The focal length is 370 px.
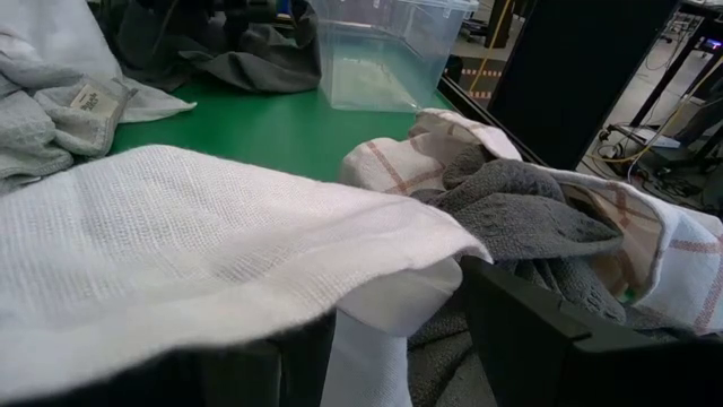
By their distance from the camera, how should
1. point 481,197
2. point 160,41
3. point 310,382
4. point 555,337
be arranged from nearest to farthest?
point 555,337 → point 310,382 → point 481,197 → point 160,41

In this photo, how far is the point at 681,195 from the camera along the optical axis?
2.170 metres

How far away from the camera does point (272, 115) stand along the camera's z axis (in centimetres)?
44.4

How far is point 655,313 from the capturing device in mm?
219

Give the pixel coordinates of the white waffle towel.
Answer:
[203, 244]

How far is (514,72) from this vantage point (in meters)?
2.358

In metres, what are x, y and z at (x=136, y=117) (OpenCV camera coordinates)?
(-0.236, -0.092, 0.376)

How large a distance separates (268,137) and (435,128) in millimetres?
187

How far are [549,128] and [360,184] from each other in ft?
7.243

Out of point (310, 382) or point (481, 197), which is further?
point (481, 197)

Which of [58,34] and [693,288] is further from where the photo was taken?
[58,34]

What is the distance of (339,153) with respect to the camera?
0.409 meters

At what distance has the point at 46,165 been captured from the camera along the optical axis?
0.296m

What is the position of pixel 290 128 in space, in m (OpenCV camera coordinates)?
(-0.086, -0.091, 0.431)

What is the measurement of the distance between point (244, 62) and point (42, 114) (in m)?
0.219

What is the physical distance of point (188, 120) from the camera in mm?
396

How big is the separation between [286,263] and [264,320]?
1.4 centimetres

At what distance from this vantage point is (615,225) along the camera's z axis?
21.7cm
